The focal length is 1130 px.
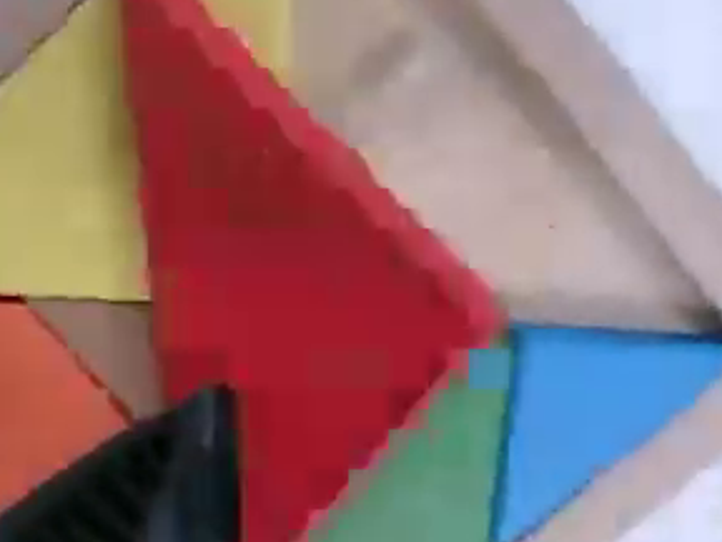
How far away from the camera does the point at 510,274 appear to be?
171 millimetres

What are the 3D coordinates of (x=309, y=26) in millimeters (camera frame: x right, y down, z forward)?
(-7, -35, 162)

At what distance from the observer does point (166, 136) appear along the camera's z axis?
150 millimetres

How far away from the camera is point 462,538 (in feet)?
0.569

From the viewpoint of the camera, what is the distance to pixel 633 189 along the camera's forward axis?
172mm

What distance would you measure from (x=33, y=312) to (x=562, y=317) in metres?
0.079

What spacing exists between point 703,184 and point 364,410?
7.0 centimetres

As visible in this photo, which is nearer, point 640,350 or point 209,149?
point 209,149

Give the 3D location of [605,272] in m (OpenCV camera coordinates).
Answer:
(0.036, 0.000, 0.169)

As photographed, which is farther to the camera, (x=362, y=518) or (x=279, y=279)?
(x=362, y=518)

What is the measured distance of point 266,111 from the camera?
0.135m

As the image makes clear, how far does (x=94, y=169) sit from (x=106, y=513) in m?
0.070

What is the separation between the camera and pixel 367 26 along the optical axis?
16.1 cm

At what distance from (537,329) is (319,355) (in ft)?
0.153

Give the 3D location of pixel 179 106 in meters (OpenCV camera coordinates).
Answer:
(-0.024, -0.022, 0.147)

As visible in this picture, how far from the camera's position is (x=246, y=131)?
0.138 m

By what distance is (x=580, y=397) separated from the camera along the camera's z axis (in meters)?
0.171

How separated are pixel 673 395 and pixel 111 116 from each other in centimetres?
9.3

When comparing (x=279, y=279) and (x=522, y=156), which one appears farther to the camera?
(x=522, y=156)

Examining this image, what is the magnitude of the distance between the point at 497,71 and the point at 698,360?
0.052 m

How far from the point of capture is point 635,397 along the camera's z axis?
17.2 centimetres
